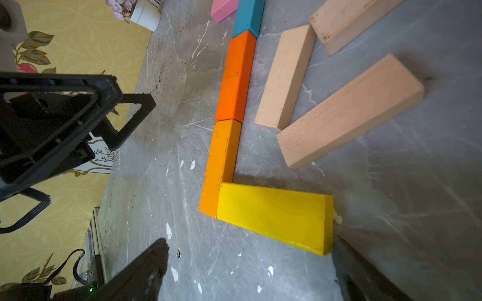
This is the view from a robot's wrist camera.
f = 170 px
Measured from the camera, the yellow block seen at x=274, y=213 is 11.3 centimeters away.
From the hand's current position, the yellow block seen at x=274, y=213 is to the right.
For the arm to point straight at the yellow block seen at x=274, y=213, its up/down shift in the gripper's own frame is 0.3 centimeters up.
